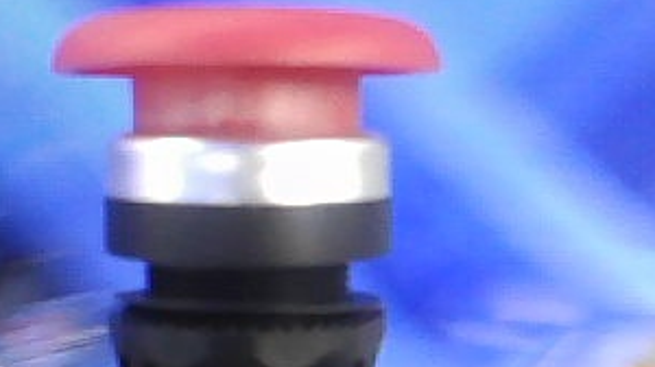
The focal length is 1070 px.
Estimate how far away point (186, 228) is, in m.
0.101
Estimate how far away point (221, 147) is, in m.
0.097
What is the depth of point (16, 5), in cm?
24.0
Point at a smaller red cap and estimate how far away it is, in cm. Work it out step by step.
Location: (236, 73)
Edge pixels: (243, 138), (247, 7)
Span in the image = √((247 − 243)² + (138 − 7)²) = 131 px
Real span ≈ 1.1 cm
Depth = focal length × real span ÷ span in the image = 1070 × 1.1 ÷ 131 = 9.0 cm
